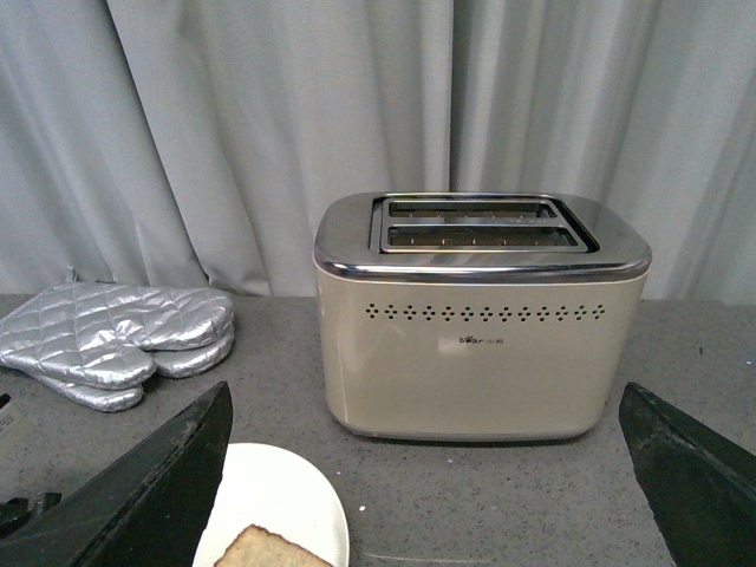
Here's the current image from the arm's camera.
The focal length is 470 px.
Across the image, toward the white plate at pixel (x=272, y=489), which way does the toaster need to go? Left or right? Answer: left
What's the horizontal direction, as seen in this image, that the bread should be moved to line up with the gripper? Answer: right
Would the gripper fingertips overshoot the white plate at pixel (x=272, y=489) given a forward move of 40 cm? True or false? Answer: True
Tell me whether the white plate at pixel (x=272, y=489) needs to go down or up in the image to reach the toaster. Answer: up
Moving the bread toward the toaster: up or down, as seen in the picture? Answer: up
